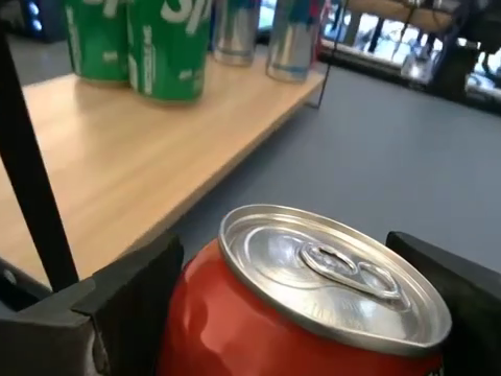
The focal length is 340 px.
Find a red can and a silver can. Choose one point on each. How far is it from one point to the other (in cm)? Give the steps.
Red can: pixel (303, 303), depth ≈ 6.5 cm
Silver can: pixel (295, 29), depth ≈ 34.8 cm
Offset across the image ≈ 19.2 cm
Depth offset = 34.8 − 6.5 = 28.3 cm
Straight-line distance = √(offset across the image² + depth offset²) = √(19.2² + 28.3²) = 34.2 cm
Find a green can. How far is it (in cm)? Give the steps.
Position in the image: (168, 22)
Edges: (129, 51), (206, 51)
Span in pixels = 206 − 129 = 77 px
Physical span ≈ 6.0 cm
Distance = focal length × physical span / span in pixels = 340 × 6.0 / 77 = 26.5 cm
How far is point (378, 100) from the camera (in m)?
0.52
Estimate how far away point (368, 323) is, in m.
0.07
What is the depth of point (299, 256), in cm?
8.0
